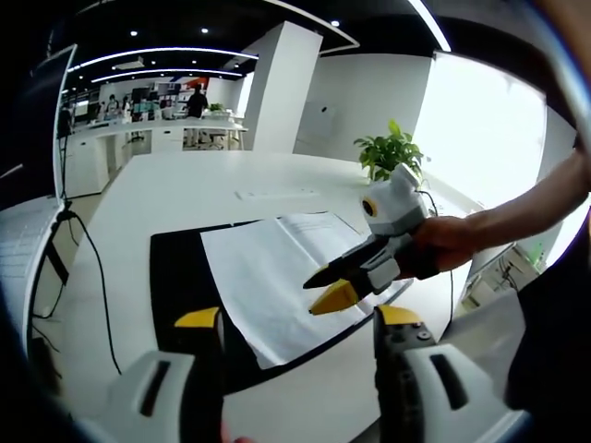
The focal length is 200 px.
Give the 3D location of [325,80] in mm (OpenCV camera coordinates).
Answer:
(521, -2661, 2950)

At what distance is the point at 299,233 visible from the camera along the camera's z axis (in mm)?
428

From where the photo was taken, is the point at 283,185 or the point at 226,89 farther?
the point at 226,89

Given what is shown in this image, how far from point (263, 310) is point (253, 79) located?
3.345m

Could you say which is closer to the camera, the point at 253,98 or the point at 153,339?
the point at 153,339

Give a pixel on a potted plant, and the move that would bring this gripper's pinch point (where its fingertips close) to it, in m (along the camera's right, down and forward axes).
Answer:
[391, 152], offset (0.447, -0.389, 0.699)

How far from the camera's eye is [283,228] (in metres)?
0.430

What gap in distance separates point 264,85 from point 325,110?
1.202 metres

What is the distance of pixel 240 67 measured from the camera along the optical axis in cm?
498.8

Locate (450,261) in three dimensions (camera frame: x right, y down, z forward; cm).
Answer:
(18.7, 4.9, 18.2)

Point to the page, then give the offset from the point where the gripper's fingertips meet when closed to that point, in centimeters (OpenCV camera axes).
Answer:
(267, 267), offset (-5.6, 2.0, 21.3)

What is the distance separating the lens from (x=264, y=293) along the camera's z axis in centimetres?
27.9

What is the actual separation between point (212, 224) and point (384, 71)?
322.0cm

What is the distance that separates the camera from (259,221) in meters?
0.437

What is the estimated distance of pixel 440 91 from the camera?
61.55 inches

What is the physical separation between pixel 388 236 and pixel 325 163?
1.049 meters

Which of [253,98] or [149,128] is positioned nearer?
[149,128]

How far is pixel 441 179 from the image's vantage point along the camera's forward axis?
1899mm

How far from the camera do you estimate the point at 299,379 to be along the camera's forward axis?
176mm
